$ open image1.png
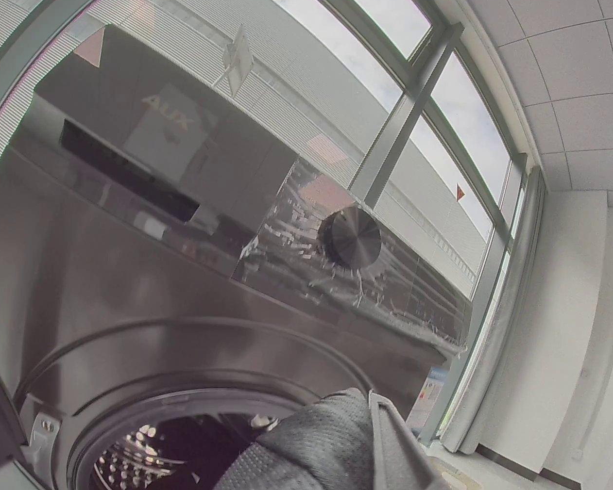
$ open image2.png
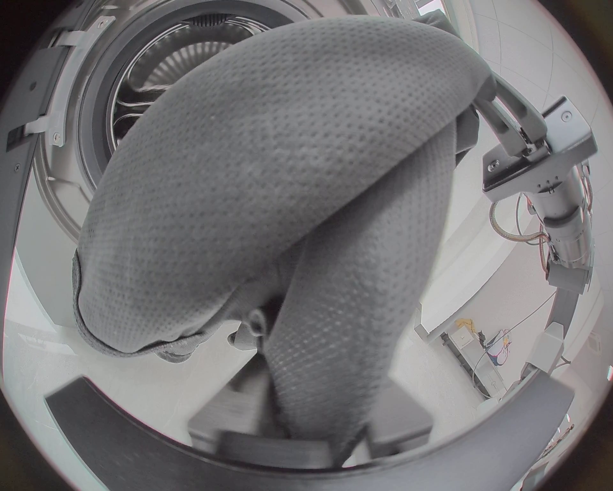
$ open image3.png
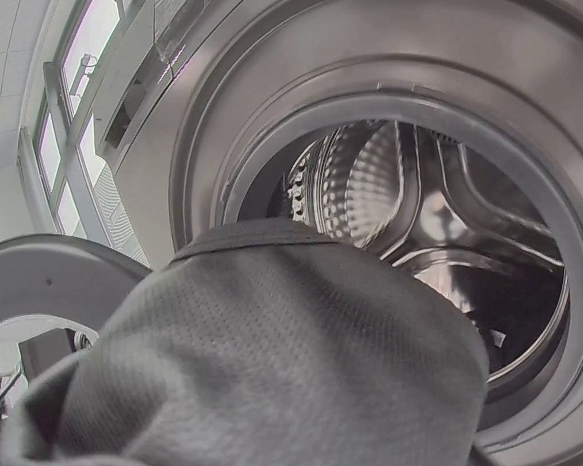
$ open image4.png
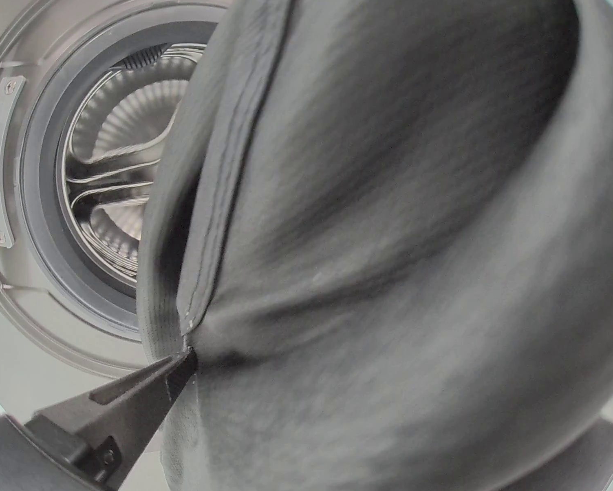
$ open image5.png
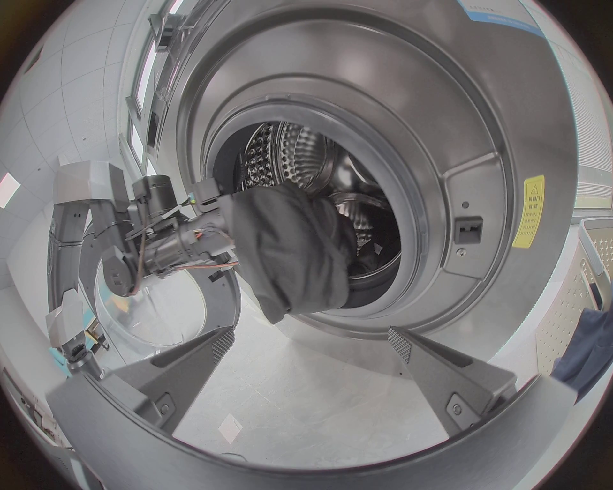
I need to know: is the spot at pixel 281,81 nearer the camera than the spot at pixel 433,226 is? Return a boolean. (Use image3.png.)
True

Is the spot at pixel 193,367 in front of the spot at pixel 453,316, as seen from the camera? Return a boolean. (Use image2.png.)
True

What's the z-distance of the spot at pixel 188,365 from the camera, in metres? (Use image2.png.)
0.29

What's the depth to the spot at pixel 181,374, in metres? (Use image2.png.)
0.26

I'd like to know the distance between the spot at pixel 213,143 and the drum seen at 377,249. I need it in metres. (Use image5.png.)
0.39

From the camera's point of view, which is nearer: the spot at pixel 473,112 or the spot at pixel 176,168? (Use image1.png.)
spot at pixel 176,168

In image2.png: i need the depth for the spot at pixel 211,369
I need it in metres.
0.32

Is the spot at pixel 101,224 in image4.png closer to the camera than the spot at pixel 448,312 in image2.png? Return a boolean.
True

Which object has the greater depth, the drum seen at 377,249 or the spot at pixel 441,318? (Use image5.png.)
drum seen at 377,249

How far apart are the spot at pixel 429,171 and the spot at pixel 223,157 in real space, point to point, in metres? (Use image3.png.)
0.30

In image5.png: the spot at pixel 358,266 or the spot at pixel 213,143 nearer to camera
spot at pixel 213,143

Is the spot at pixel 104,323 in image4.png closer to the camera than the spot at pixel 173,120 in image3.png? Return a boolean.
True

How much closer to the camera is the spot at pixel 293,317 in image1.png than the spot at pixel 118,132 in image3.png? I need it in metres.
0.13

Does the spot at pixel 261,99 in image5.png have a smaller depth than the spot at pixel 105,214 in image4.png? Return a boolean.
True

